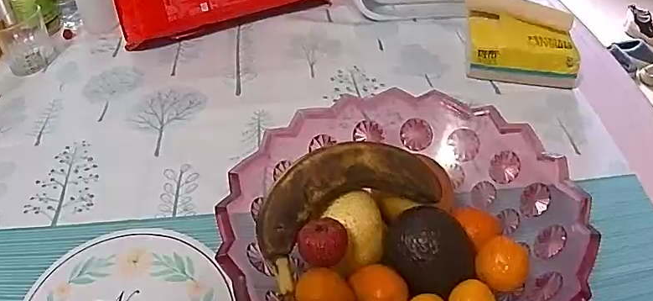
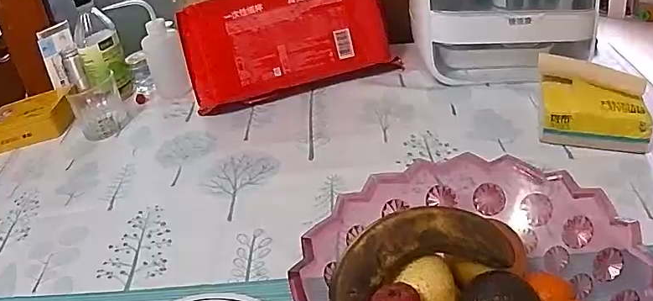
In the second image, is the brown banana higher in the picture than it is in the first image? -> no
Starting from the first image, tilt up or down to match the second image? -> up
